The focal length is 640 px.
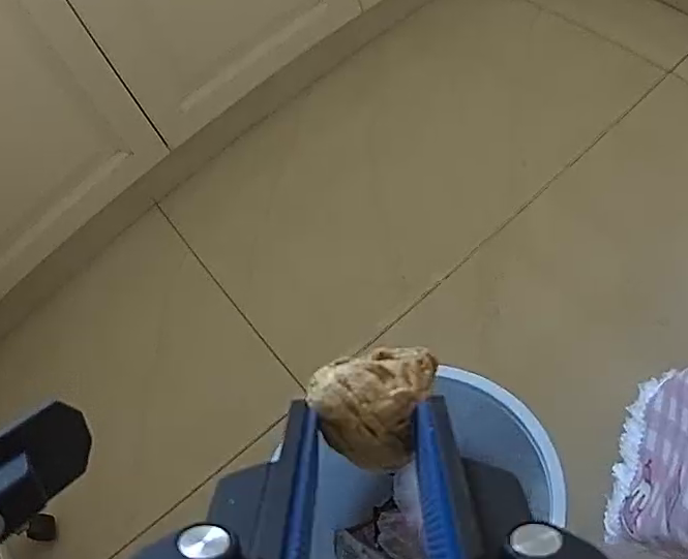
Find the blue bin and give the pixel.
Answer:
[537,448]

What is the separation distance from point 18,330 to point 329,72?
2.466 feet

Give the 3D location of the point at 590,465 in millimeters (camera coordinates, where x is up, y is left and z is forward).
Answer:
(-223, -291, 696)

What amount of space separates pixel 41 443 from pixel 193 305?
0.866 meters

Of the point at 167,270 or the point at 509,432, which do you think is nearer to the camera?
the point at 509,432

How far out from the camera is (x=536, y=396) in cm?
75.9

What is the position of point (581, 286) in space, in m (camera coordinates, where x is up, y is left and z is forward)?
(-0.011, -0.318, 0.814)

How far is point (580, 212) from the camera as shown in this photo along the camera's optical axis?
870 mm

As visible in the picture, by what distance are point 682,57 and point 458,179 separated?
477 mm

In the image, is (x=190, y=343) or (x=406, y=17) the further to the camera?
(x=406, y=17)

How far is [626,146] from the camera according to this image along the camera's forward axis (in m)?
0.903

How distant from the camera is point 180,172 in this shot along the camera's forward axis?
3.559 feet

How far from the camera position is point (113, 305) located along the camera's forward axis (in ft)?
3.340

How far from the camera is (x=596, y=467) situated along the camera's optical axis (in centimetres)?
69.2

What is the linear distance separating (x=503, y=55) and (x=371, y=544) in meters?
0.842

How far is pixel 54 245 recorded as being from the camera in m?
1.006

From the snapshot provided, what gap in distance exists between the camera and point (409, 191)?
97.1cm

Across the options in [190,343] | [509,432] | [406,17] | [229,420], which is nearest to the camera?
[509,432]
